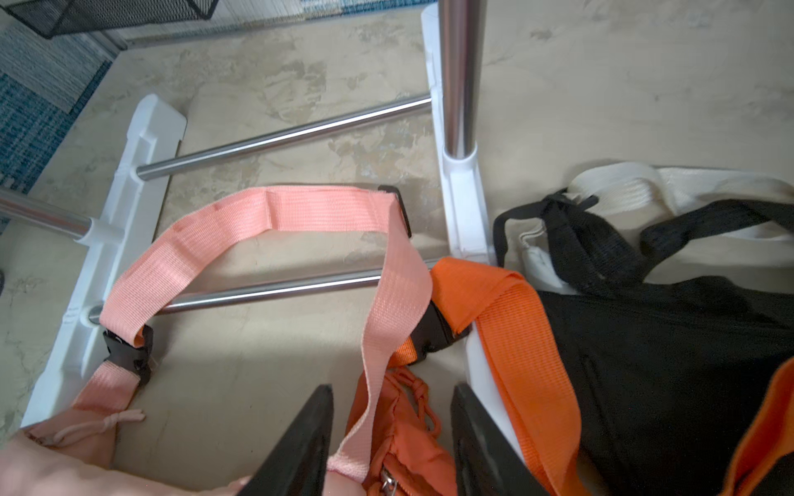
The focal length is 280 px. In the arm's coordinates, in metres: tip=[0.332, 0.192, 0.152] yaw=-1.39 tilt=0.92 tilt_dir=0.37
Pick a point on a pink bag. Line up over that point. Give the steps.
Pink bag: pixel (67, 467)
Going straight down, the gripper lands at: (435, 393)
Error right in the image ≈ -0.187 m
Error up in the image ≈ -0.034 m
Image right, in the arm's axes = (cos(yaw), sin(yaw)) = (cos(-1.39), sin(-1.39)) = (0.180, -0.984)
Image up, in the arm's axes = (-sin(yaw), cos(yaw)) = (0.984, 0.180)
Move = error right · image right + error up · image up = -0.187 · (0.180, -0.984) + (-0.034) · (0.984, 0.180) = (-0.067, 0.178) m
Goal = tip + move = (0.332, 0.192) + (-0.067, 0.178) = (0.265, 0.370) m
Distance to move = √((-0.067)² + 0.178²) = 0.190 m
Already lined up (within 0.02 m)? 0.190 ≥ 0.02, so no
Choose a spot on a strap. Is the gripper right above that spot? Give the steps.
Strap: pixel (486, 295)
Going straight down, the gripper lands at: (435, 393)
Error right in the image ≈ 0.041 m
Error up in the image ≈ 0.052 m
Image right, in the arm's axes = (cos(yaw), sin(yaw)) = (cos(-1.39), sin(-1.39)) = (0.180, -0.984)
Image up, in the arm's axes = (-sin(yaw), cos(yaw)) = (0.984, 0.180)
Move = error right · image right + error up · image up = 0.041 · (0.180, -0.984) + 0.052 · (0.984, 0.180) = (0.059, -0.031) m
Goal = tip + move = (0.332, 0.192) + (0.059, -0.031) = (0.391, 0.161) m
Distance to move = √(0.059² + (-0.031)²) = 0.067 m
Lined up (within 0.02 m)? 0.067 ≥ 0.02, so no
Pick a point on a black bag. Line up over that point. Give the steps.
Black bag: pixel (674, 354)
Going straight down, the gripper lands at: (435, 393)
Error right in the image ≈ 0.142 m
Error up in the image ≈ 0.023 m
Image right, in the arm's axes = (cos(yaw), sin(yaw)) = (cos(-1.39), sin(-1.39)) = (0.180, -0.984)
Image up, in the arm's axes = (-sin(yaw), cos(yaw)) = (0.984, 0.180)
Move = error right · image right + error up · image up = 0.142 · (0.180, -0.984) + 0.023 · (0.984, 0.180) = (0.048, -0.136) m
Goal = tip + move = (0.332, 0.192) + (0.048, -0.136) = (0.380, 0.056) m
Distance to move = √(0.048² + (-0.136)²) = 0.144 m
Already lined up (within 0.02 m)? 0.144 ≥ 0.02, so no
